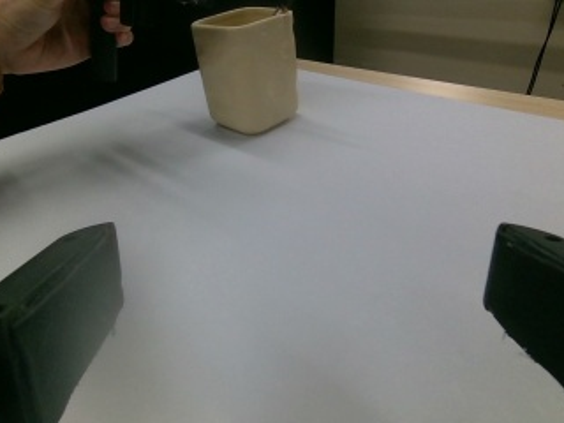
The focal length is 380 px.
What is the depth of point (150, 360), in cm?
20.3
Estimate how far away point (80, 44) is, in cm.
36.1
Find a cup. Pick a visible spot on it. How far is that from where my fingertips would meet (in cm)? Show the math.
Where the fingertips would meet: pixel (297, 232), depth ≈ 11.2 cm
Cup: pixel (244, 37), depth ≈ 34.4 cm
Forward = object depth − fingertip depth = 34.4 − 11.2 = 23.2 cm
Right of the fingertips ≈ -3.0 cm
Down from the fingertips ≈ -16.2 cm
Distance = √(forward² + right² + down²) = √(23.2² + (-3.0)² + (-16.2)²) = 28.5 cm
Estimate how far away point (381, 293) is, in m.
0.219
